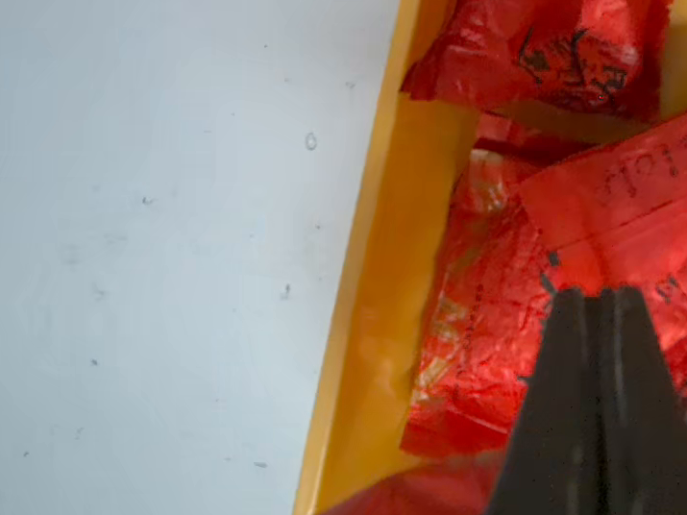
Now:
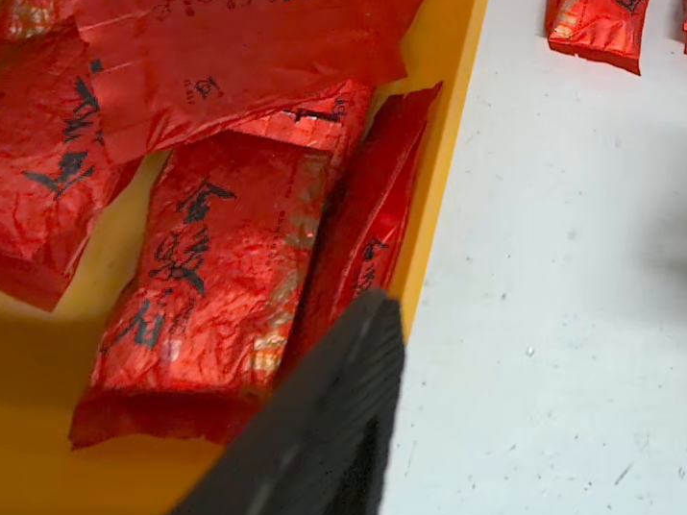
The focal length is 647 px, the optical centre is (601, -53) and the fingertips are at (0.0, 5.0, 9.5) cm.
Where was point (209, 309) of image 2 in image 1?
out of view
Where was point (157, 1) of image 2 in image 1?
[596, 181]
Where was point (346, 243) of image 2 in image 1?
out of view
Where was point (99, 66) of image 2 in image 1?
[556, 260]
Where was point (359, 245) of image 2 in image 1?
out of view
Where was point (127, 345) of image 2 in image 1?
out of view
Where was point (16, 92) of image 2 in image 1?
[492, 286]
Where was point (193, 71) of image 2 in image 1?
[649, 269]
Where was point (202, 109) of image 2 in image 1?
[667, 316]
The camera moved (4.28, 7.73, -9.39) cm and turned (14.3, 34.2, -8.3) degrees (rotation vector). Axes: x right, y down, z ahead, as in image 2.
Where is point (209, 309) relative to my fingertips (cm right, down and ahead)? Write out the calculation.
In image 1: out of view, so can't triangulate
Depth: about 20.9 cm
Right of the camera: about -12.7 cm
Down from the camera: about 11.0 cm
Offset = (right, down, depth) - fingertips = (-12.7, 11.0, 20.9) - (0.0, 5.0, 9.5) = (-12.7, 6.0, 11.4) cm
Between the fingers? no
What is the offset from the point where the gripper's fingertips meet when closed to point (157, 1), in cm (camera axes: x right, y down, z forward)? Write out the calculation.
In image 1: (596, 181)
Lens distortion: small
Without the rotation = (596, 181) rotated by (-14.3, -34.2, 8.3) degrees = (42, 445)
Shift in y = 445 - 1 = 444 px
Pixels from centre = 445 - (-53) = 498 px
Depth = (focal length * move down - pixels from centre * move ahead) / shift = (647 * 7.73 - 498 * (-9.39)) / 444 = (5001.31 - (-4676.22)) / 444 = 9677.53 / 444 = 21.8 cm
Right of the camera = (x - centre x) * depth / focal length = (157 - 601) * 21.8 / 647 = -15.0 cm
Down from the camera = (y - centre y) * depth / focal length = (1 - (-53)) * 21.8 / 647 = 1.8 cm
Offset = (right, down, depth) - fingertips = (-15.0, 1.8, 21.8) - (0.0, 5.0, 9.5) = (-15.0, -3.2, 12.3) cm
Between the fingers? no
